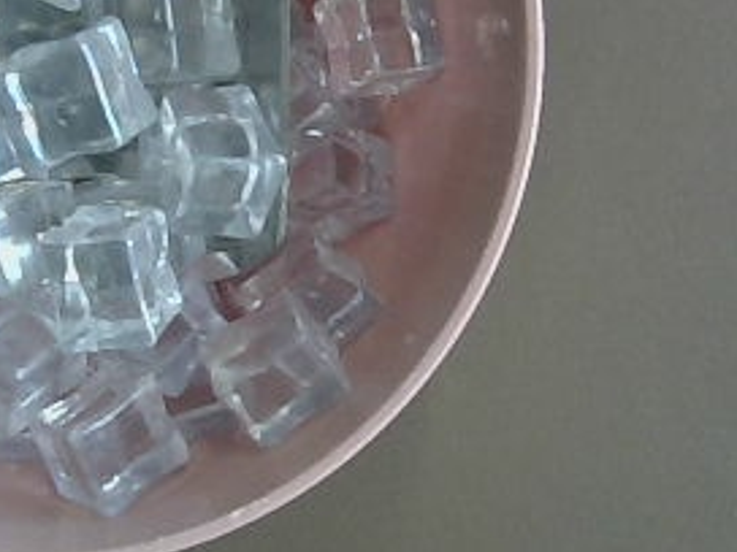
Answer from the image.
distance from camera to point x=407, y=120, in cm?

Depth: 29.6 cm.

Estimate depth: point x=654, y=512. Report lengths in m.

Its depth is about 0.353 m.

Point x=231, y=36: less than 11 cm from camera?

No.

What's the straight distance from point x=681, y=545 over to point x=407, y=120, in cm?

Somewhere around 14.7 cm.

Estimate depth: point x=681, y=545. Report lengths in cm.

About 35.5 cm.

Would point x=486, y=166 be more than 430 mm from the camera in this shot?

No.

